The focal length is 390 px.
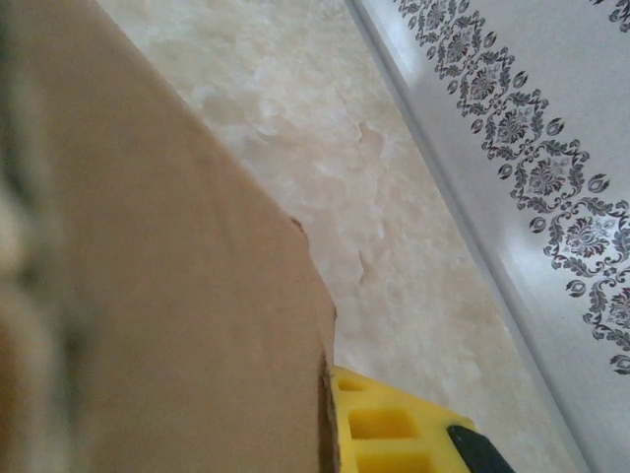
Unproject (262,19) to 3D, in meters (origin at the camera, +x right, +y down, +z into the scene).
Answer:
(-0.059, -0.248, 0.430)

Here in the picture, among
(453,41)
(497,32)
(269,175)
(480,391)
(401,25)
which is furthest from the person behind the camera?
(401,25)

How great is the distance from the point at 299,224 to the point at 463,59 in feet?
0.876

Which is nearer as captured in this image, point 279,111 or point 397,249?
point 397,249

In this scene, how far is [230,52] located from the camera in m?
0.374

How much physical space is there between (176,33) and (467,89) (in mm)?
291

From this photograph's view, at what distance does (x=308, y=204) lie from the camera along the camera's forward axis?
0.303m

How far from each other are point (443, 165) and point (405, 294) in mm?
188

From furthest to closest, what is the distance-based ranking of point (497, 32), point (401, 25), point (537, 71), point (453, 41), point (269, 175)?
point (401, 25), point (453, 41), point (497, 32), point (537, 71), point (269, 175)

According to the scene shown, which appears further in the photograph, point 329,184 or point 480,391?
point 329,184

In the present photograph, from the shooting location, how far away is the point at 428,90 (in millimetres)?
443

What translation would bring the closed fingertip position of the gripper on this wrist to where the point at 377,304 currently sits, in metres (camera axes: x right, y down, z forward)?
(0.044, 0.009, 0.182)

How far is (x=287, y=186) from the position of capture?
0.305 m

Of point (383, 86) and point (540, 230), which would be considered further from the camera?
point (383, 86)

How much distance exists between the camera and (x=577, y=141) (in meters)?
0.300

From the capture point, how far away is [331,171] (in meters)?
0.333

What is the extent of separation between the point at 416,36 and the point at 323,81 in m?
0.148

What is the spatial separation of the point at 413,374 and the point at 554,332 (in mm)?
145

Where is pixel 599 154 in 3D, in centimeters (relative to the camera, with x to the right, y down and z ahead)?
(21.3, -6.5, 28.6)

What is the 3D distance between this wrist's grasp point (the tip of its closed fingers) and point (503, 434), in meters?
0.225

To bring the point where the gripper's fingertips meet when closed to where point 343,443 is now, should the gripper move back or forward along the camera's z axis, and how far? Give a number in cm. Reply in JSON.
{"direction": "back", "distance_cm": 3.4}

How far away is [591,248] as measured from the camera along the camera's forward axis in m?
0.291

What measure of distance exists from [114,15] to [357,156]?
9.87 inches

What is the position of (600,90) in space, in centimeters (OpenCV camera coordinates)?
(21.3, -11.2, 28.5)

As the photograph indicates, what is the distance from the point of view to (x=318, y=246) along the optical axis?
28.3 centimetres

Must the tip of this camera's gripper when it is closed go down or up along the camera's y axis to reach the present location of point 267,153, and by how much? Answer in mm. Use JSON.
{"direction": "up", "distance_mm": 107}

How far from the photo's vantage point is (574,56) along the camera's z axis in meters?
0.302
